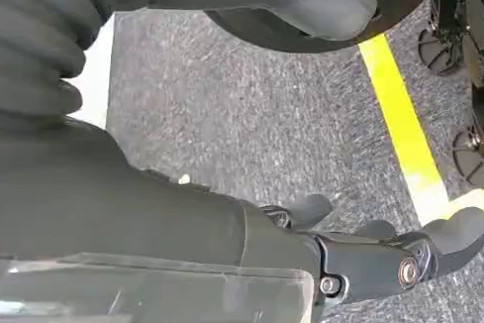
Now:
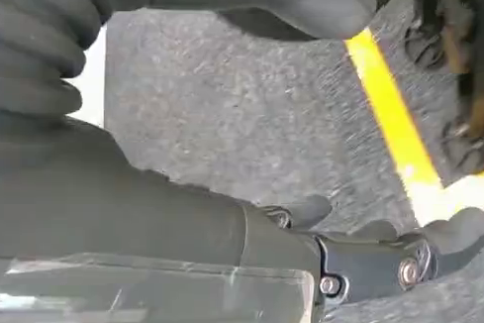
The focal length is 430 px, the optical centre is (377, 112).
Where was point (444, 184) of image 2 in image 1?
[452, 196]
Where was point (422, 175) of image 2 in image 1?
[429, 184]
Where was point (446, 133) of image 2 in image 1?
[457, 142]
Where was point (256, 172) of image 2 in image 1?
[259, 168]
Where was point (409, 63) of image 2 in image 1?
[421, 67]
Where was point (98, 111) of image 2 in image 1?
[103, 94]
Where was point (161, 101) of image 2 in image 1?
[167, 88]
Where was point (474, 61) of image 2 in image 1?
out of view
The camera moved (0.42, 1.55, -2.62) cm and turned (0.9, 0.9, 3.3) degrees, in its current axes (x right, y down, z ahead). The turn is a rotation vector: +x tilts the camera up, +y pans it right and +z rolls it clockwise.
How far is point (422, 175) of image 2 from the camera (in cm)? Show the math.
Same point in image 1: (429, 184)
Lens distortion: small
Without the rotation = (429, 184) rotated by (-0.9, -0.9, -3.3) degrees = (427, 188)
Parallax in y = 188 - 175 = 13 px
Pixels from centre = 188 - 112 = 76 px
Depth = (focal length * move down - pixels from centre * move ahead) / parallax = (430 * 1.55 - 76 * (-2.62)) / 13 = (666.5 - (-199.12)) / 13 = 865.62 / 13 = 66.6 cm
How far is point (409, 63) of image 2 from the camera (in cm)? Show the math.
Same point in image 1: (421, 67)
Lens distortion: small
Without the rotation = (421, 67) rotated by (-0.9, -0.9, -3.3) degrees = (412, 72)
Parallax in y = 72 - 63 = 9 px, too small to triangulate
Depth ~ 73.1 cm
